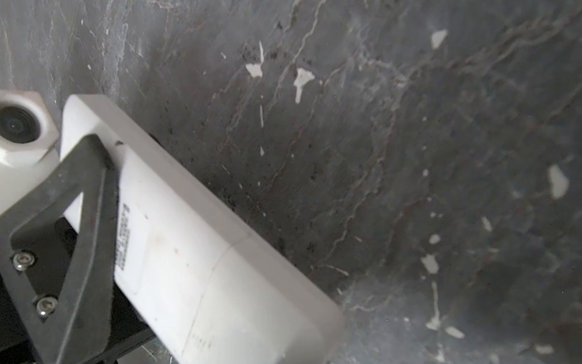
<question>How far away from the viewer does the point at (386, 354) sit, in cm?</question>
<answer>Approx. 11.8 cm.</answer>
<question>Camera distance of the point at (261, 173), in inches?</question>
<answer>Approx. 5.8 in.</answer>
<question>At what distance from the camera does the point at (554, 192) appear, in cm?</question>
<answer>Approx. 8.7 cm.</answer>
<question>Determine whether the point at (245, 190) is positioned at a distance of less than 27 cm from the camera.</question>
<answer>Yes.</answer>
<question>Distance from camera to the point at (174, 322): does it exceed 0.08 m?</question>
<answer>Yes.</answer>
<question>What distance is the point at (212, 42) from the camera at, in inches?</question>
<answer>Approx. 6.3 in.</answer>
